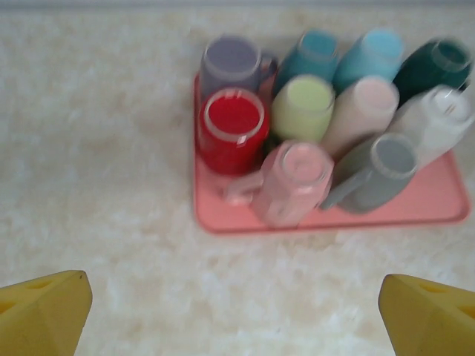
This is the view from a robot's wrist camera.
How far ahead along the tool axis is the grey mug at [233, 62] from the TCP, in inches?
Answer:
12.8 inches forward.
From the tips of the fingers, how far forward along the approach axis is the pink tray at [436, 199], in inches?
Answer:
11.4 inches forward.
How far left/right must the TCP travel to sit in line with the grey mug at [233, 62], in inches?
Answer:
0.1 inches left, more or less.
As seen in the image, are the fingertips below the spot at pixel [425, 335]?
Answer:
No.
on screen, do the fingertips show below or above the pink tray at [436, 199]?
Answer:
The fingertips appear below the pink tray at [436, 199] in the image.
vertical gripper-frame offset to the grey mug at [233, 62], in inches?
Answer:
A correction of 1.7 inches up.
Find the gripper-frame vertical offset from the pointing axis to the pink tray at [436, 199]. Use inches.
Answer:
The TCP, moving up or down in the end effector's frame to center on the pink tray at [436, 199], needs to go 5.2 inches down.
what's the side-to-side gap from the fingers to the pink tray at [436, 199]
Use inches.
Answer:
Roughly 11.2 inches right for the pink tray at [436, 199].
